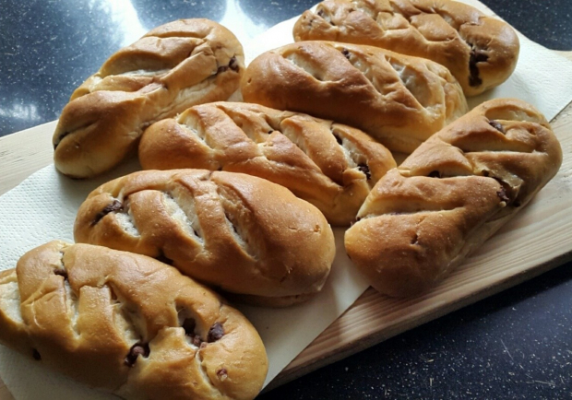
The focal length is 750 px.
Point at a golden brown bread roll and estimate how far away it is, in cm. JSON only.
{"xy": [216, 230], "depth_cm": 38.5}
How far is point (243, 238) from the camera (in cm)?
39.0
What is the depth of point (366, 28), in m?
0.497
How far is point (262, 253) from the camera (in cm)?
38.5
